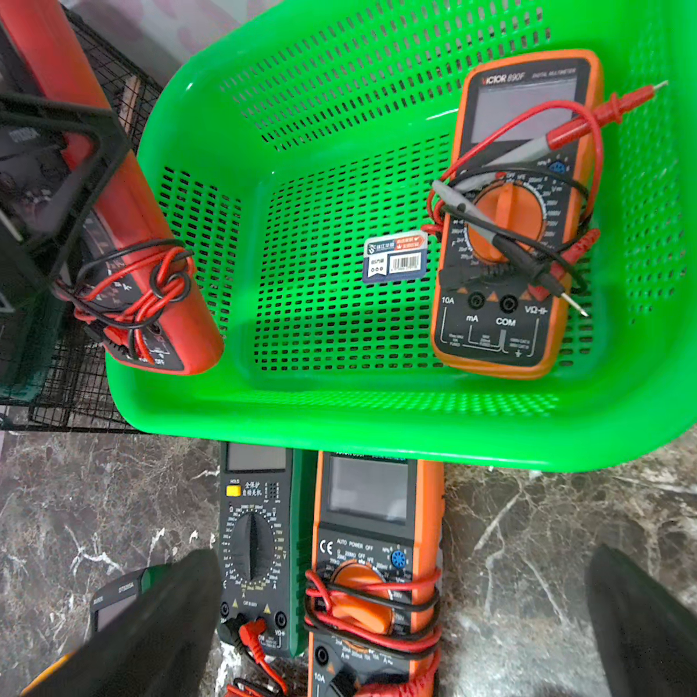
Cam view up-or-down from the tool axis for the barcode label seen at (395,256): Up
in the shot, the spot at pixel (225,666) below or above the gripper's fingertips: Below
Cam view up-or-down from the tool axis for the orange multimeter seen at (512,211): Up
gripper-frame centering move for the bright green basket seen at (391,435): Left 5 millimetres, down 23 millimetres
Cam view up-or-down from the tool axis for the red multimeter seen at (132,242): Up
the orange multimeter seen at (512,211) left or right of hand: Right
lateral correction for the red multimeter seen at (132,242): Left
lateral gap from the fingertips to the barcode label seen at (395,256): Left 6 millimetres
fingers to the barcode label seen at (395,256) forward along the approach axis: 234 millimetres
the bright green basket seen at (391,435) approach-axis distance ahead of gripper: 79 millimetres
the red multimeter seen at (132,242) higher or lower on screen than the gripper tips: Higher
